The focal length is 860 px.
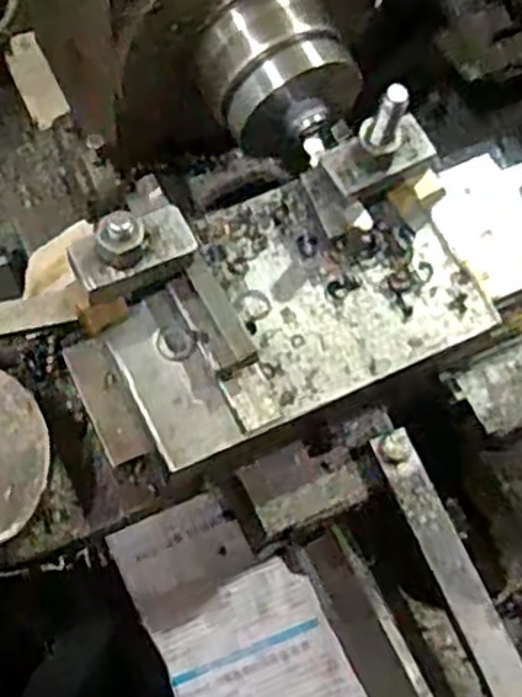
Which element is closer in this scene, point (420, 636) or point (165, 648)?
point (420, 636)

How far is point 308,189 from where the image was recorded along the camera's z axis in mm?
433

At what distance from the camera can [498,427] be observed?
0.471 metres

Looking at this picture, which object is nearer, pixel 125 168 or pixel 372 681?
pixel 372 681

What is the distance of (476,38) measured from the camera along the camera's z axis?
0.620 metres

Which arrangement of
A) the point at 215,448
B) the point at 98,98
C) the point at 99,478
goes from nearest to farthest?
the point at 215,448, the point at 99,478, the point at 98,98

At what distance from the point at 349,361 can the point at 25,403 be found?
0.515 feet

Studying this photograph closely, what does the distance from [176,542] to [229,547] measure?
0.110ft

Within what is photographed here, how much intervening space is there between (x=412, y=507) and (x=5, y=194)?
0.418 metres

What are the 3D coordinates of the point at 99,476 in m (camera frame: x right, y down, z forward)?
(-0.082, 0.065, 0.429)

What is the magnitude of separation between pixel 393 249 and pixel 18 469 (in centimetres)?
21.1

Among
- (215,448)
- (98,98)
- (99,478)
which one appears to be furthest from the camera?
(98,98)

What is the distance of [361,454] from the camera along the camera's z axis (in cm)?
45.3

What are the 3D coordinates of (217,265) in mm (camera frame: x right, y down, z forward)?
(-22, -40, 419)

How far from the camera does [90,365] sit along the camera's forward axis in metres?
0.433

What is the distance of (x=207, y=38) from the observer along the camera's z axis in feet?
1.394

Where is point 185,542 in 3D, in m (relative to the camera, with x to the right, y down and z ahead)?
(-0.049, 0.122, 0.545)

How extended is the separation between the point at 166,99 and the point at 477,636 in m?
0.319

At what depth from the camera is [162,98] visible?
18.73 inches

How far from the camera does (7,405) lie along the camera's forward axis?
0.408 m

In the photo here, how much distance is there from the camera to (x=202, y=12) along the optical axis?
0.410m

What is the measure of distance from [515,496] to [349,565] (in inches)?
4.10

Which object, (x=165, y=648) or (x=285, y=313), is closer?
(x=285, y=313)
